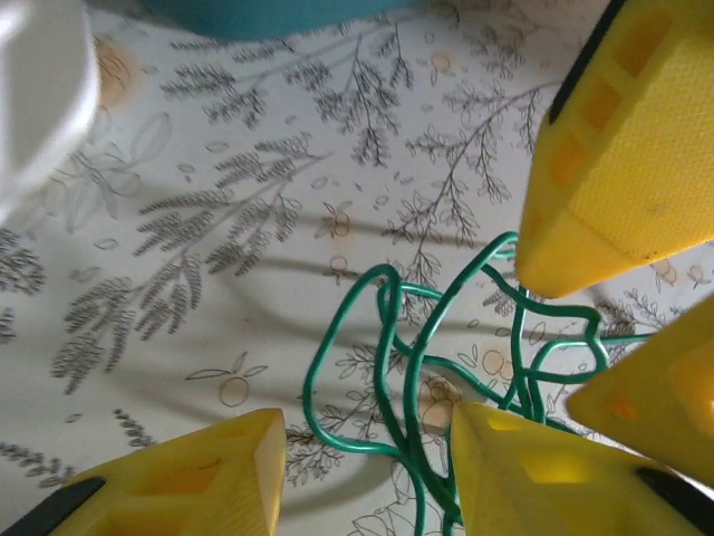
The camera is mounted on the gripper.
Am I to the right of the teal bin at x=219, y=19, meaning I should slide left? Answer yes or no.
yes
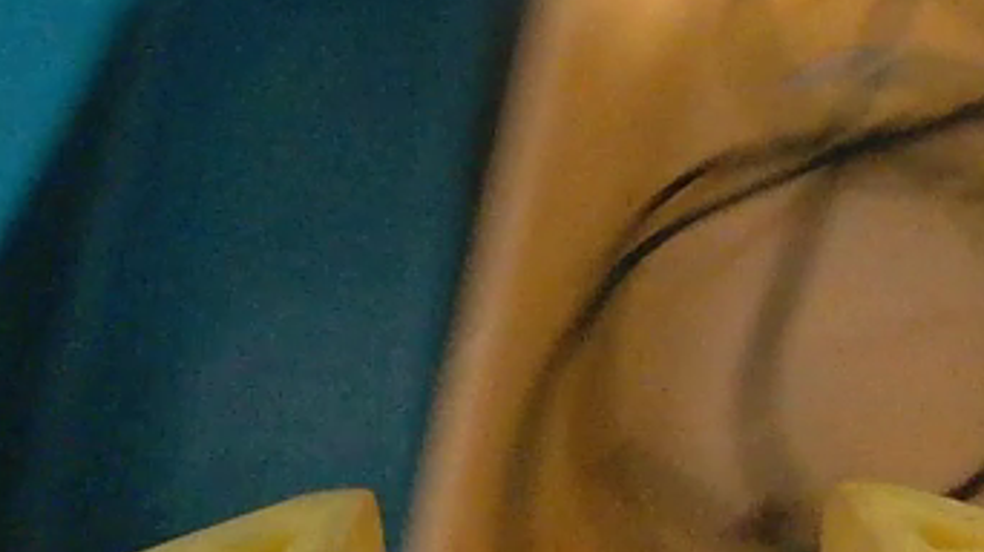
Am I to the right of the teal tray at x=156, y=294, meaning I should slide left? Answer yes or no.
yes
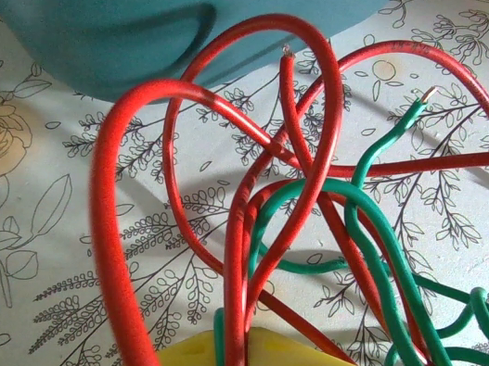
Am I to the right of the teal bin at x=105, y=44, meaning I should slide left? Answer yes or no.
yes
